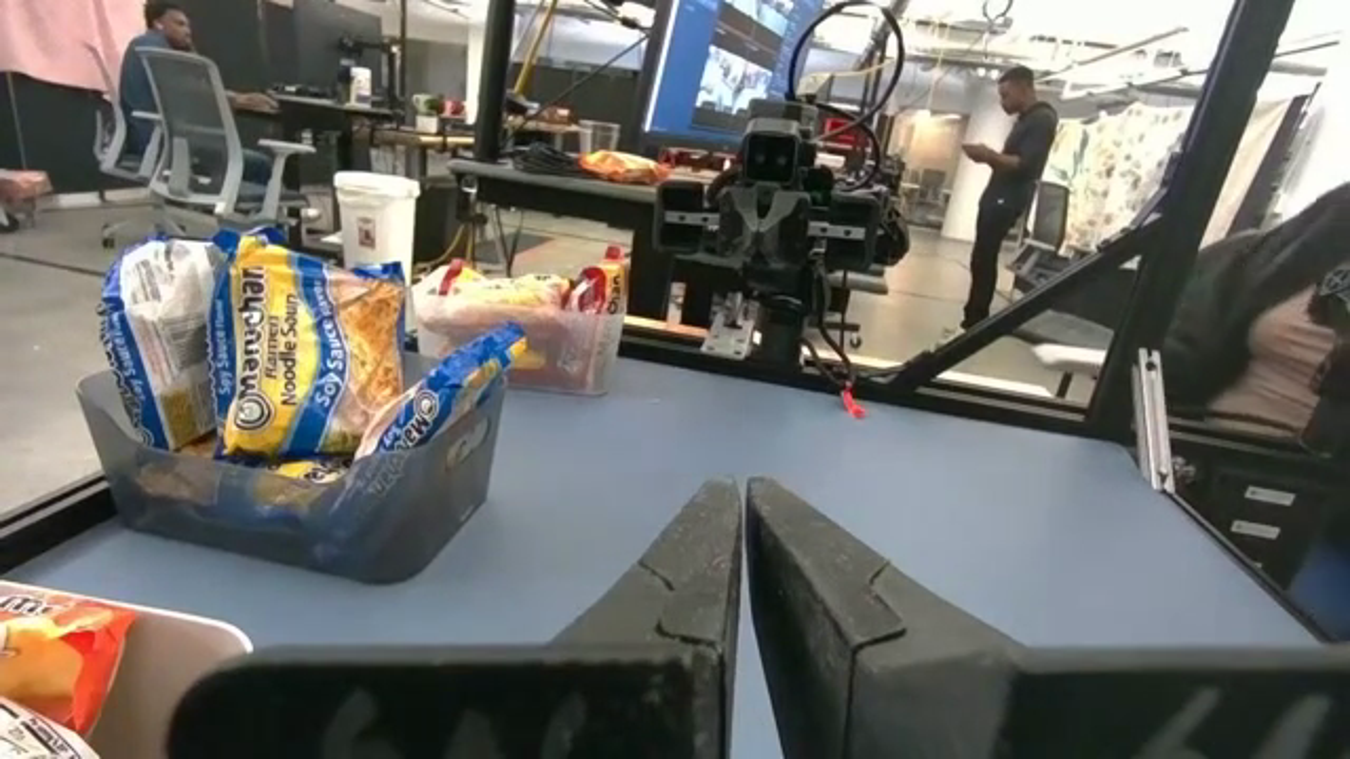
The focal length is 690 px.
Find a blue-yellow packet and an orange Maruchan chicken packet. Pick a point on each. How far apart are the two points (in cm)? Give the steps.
Blue-yellow packet: pixel (467, 376), depth ≈ 34.9 cm
Orange Maruchan chicken packet: pixel (64, 631), depth ≈ 20.0 cm
Difference across the image ≈ 10.6 cm
Depth difference = 34.9 - 20.0 = 14.9 cm
Straight-line distance = sqrt(difference across the image^2 + depth difference^2) = sqrt(10.6^2 + 14.9^2) = 18.3 cm
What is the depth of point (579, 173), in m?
1.27
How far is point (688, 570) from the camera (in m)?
0.07
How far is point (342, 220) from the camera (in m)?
3.97
